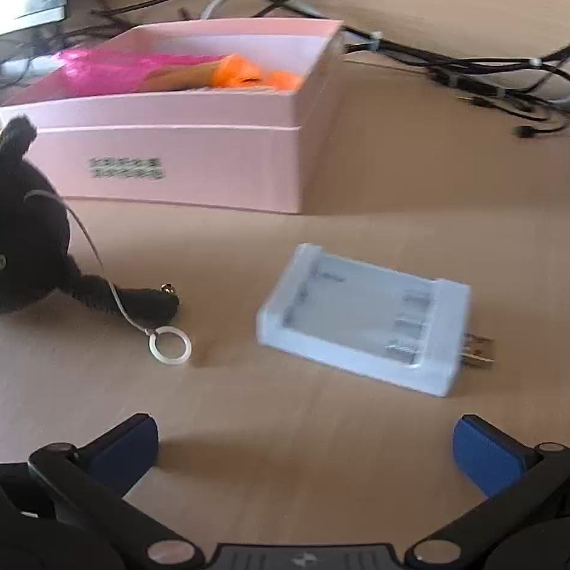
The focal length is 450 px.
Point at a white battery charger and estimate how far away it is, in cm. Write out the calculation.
Location: (390, 326)
Edges: (271, 293), (463, 343)
Apparent span = √((463 - 271)² + (343 - 293)²) = 198 px
Actual span ≈ 7.6 cm
Distance from the camera = focal length · actual span / apparent span = 450 · 7.6 / 198 = 17.3 cm
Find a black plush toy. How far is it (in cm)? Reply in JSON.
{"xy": [30, 263], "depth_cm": 15.7}
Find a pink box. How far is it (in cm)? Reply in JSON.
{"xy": [222, 148], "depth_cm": 21.5}
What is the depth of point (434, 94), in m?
0.37
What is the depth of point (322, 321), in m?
0.17
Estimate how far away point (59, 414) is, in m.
0.15
